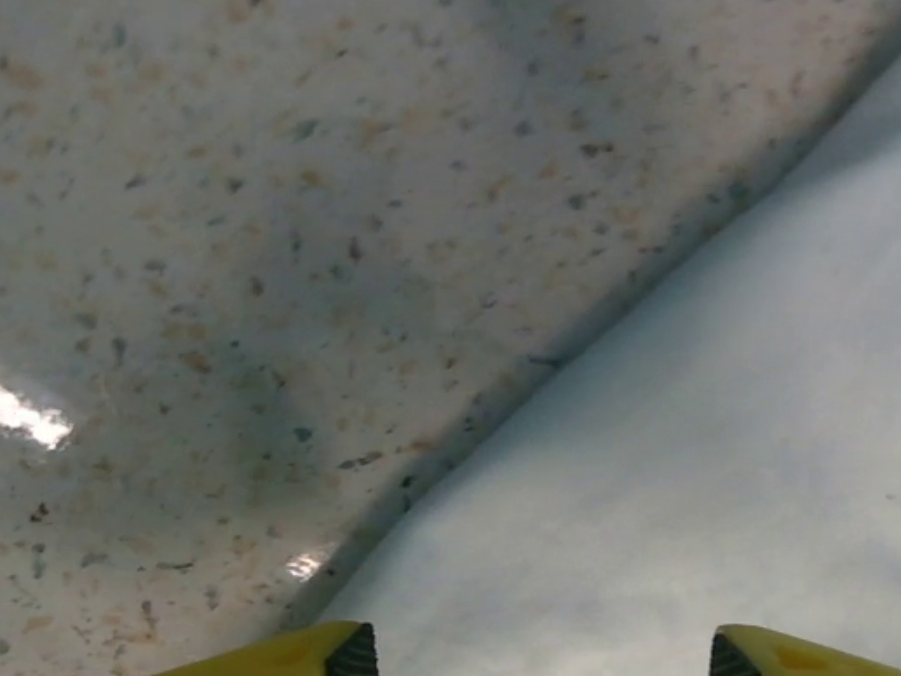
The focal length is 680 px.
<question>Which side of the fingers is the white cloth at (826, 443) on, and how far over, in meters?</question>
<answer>right: 0.060</answer>
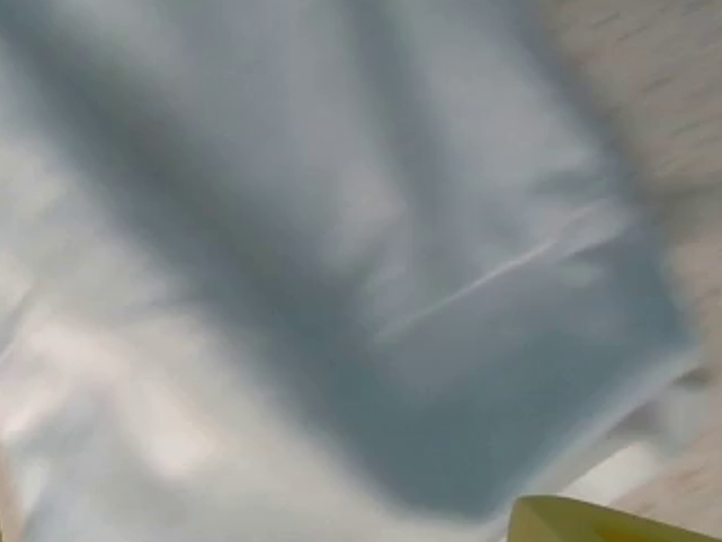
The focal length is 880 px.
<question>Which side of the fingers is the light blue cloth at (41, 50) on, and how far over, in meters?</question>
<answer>left: 0.058</answer>
